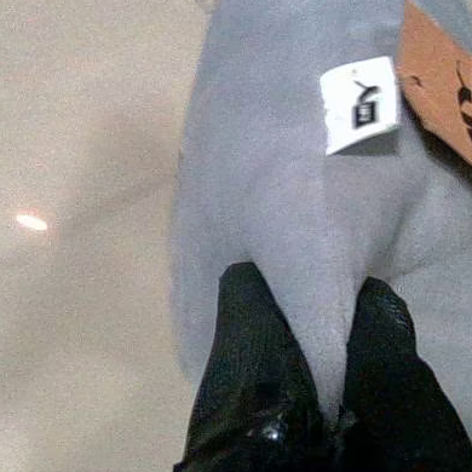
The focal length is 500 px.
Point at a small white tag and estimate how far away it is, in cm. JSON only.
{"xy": [361, 88], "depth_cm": 10.7}
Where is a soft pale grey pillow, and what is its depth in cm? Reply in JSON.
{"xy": [393, 209], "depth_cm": 9.8}
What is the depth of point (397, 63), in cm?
11.8
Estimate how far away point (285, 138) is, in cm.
10.2
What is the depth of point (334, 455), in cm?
6.1
